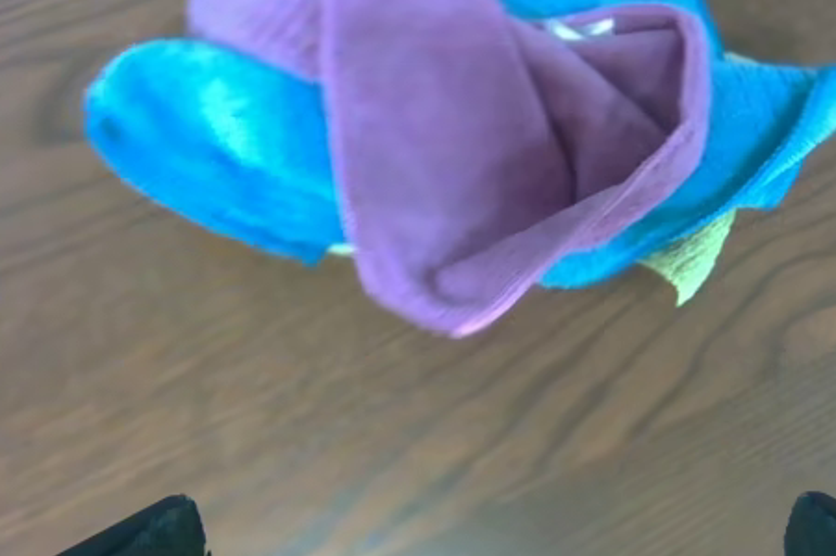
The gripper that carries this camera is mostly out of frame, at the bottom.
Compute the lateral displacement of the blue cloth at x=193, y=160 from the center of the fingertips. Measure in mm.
left 123 mm
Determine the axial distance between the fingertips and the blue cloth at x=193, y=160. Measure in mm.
182 mm
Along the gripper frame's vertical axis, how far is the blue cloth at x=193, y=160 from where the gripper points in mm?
up 29 mm
